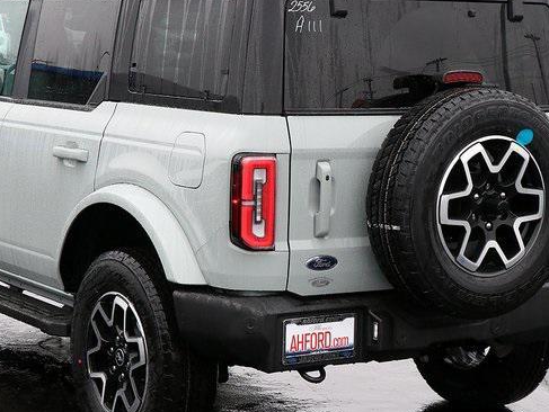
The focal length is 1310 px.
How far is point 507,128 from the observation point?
4538 millimetres

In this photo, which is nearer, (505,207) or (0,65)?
(505,207)

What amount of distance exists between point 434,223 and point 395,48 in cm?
75

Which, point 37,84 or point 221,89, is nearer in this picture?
point 221,89

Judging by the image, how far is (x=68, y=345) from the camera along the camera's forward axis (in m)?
6.85

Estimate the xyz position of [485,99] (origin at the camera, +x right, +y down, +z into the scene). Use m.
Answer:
(0.73, -0.37, 4.51)

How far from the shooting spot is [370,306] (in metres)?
4.66

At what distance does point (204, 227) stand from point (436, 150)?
85 cm

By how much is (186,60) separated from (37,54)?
3.79ft

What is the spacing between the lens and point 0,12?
6.19m

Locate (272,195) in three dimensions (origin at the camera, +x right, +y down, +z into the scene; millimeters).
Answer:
(-8, -37, 4474)

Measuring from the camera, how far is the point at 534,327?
4981 mm

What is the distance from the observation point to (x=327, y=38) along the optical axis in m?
4.68

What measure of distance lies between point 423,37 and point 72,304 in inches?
74.9

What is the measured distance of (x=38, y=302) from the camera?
5741mm

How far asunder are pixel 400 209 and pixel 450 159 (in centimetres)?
24

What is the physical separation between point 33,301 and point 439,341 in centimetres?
191

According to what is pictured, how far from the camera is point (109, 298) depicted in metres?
5.00

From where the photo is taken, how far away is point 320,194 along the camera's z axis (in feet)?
14.9

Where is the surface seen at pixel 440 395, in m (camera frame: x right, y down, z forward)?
(0.76, 0.87, 5.98)

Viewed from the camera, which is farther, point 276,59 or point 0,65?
point 0,65
